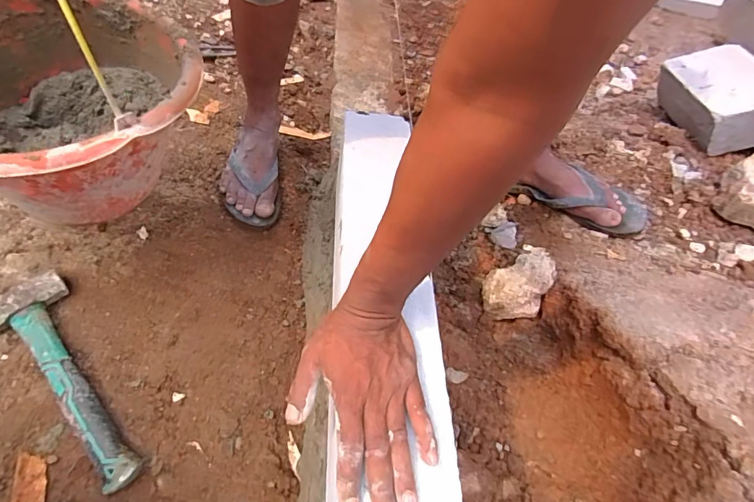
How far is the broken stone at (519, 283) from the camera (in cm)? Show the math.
Opposite edges: (482, 283), (554, 283)
Real size: about 11.7 cm
Size in the image = 554 - 482 = 72 px
Focal length: about 430 px
Depth = focal length * real size / size in the image = 430 * 11.7 / 72 = 69.9 cm
